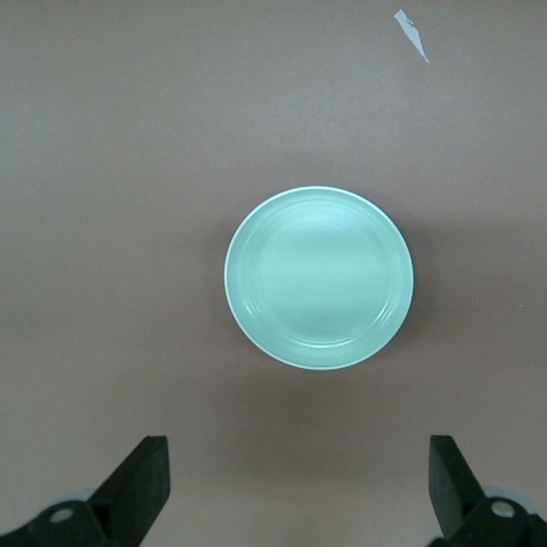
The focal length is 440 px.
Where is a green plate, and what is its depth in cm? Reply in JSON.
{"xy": [318, 274], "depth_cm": 48.0}
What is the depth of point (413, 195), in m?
0.456
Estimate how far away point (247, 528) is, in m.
0.575
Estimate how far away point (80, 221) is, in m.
0.486
